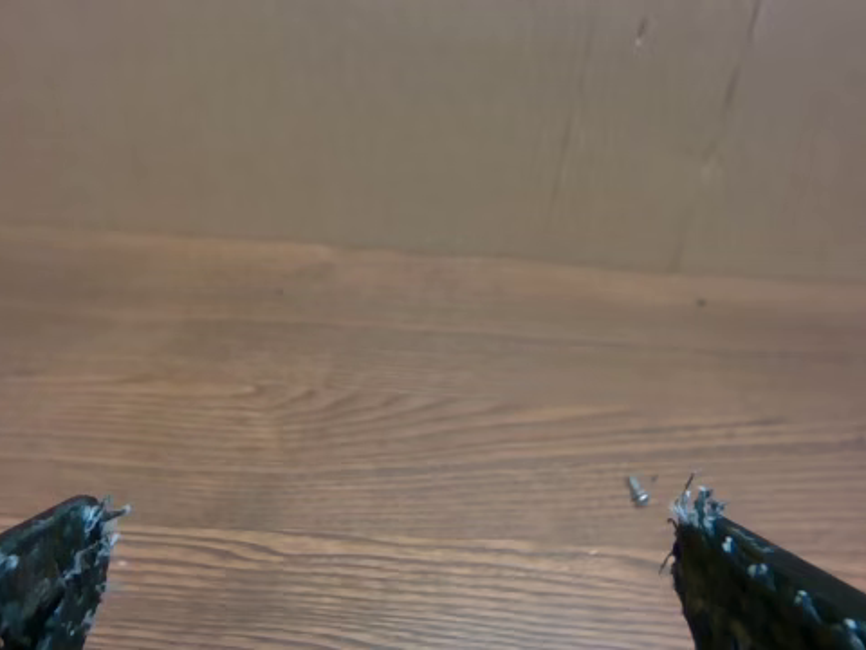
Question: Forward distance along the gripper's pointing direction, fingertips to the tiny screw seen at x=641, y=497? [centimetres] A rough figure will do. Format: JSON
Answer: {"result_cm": 19}

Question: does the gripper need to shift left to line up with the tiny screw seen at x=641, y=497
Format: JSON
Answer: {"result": false}

